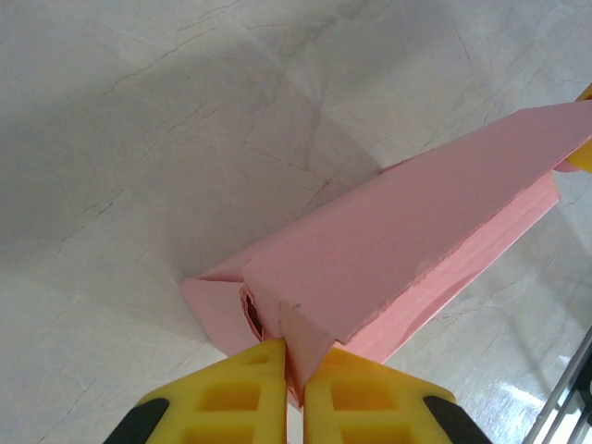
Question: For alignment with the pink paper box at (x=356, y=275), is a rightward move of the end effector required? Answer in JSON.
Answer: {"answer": true}

